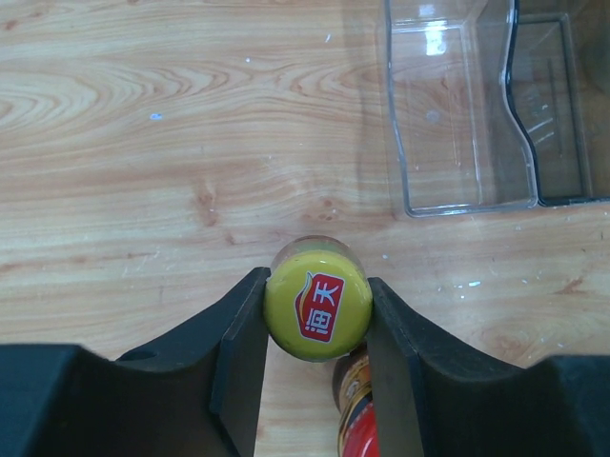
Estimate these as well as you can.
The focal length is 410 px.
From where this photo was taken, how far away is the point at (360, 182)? The point at (360, 182) sits about 12.3 in away.
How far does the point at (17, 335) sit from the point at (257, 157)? Approximately 8.8 in.
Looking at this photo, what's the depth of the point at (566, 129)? Roughly 12.1 in from the viewpoint.
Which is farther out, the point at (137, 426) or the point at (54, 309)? Probably the point at (54, 309).
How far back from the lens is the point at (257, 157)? That's 12.4 in.
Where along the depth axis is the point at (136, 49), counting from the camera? 12.8 in.
